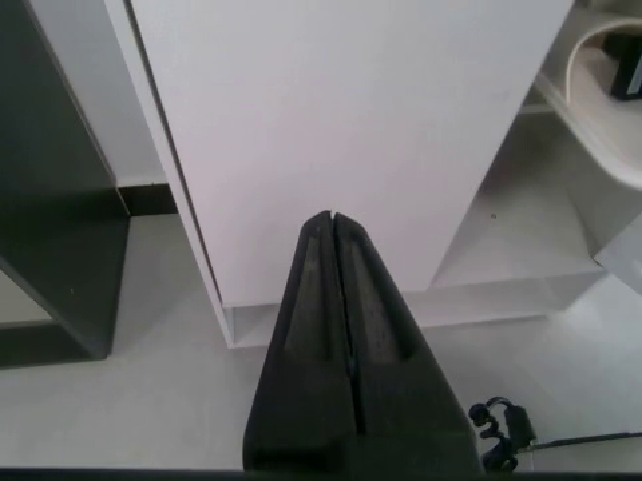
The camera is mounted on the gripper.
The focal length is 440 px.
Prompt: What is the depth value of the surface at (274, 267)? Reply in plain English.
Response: It's 53.4 cm away.

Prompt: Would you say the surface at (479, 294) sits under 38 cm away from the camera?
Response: no

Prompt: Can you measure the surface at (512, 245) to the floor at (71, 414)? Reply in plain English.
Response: Somewhere around 67.8 cm.

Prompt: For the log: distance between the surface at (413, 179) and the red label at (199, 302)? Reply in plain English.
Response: I can't tell, because I don't see any red label.

